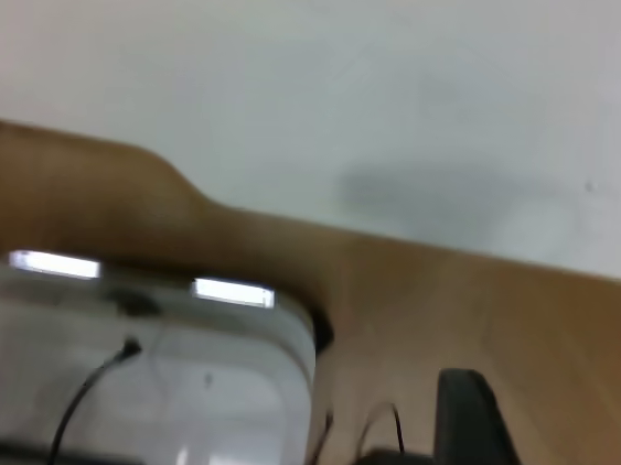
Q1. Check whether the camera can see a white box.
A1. yes

